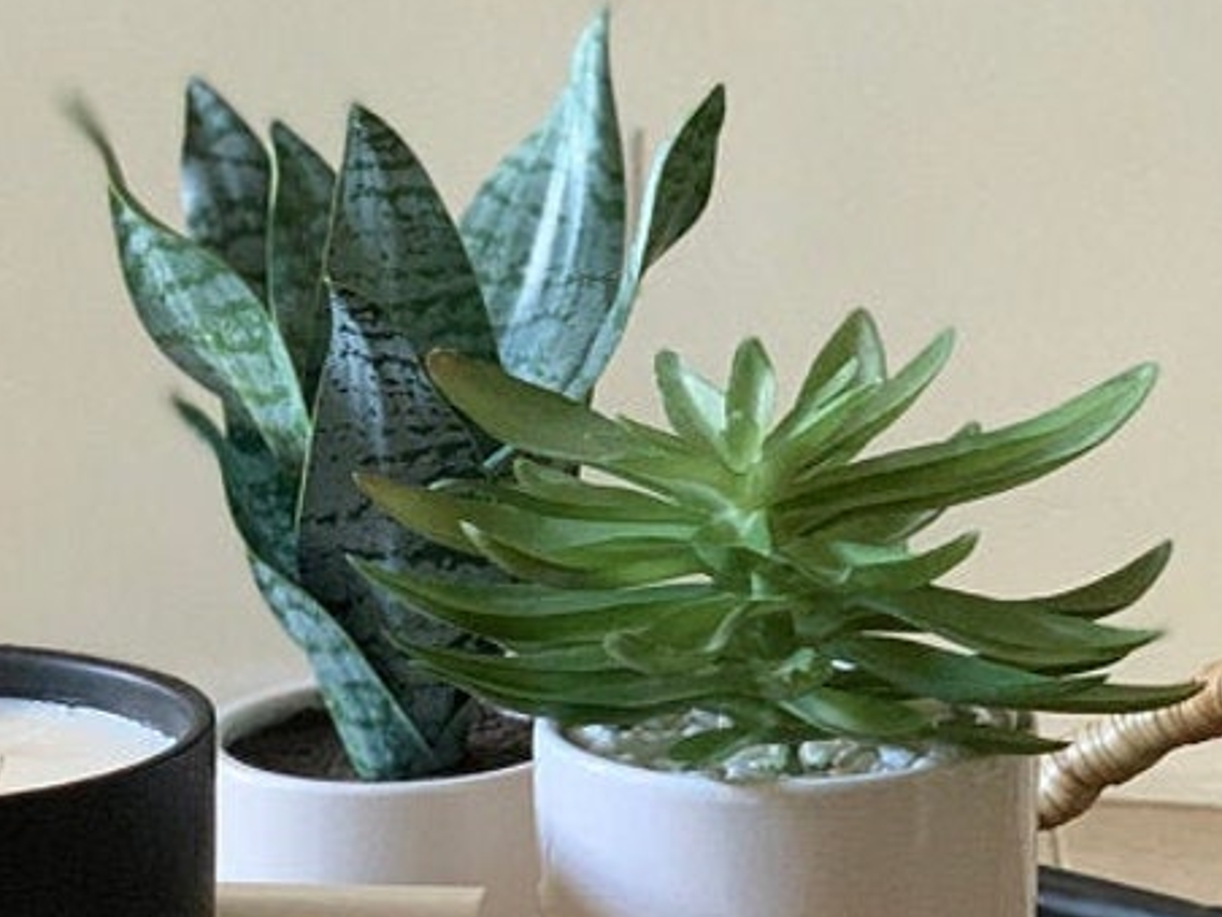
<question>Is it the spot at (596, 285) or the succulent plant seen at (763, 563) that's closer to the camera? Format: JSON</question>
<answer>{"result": "succulent plant seen at (763, 563)"}</answer>
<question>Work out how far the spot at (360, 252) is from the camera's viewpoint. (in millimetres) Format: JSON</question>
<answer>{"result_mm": 1126}</answer>
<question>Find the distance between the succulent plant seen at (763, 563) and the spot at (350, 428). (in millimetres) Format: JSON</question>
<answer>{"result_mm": 171}</answer>
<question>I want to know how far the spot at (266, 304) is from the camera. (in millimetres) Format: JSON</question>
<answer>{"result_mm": 1177}</answer>
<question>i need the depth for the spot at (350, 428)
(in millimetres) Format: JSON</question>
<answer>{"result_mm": 1119}</answer>
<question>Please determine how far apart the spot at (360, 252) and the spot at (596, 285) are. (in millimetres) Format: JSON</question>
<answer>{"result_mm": 76}</answer>
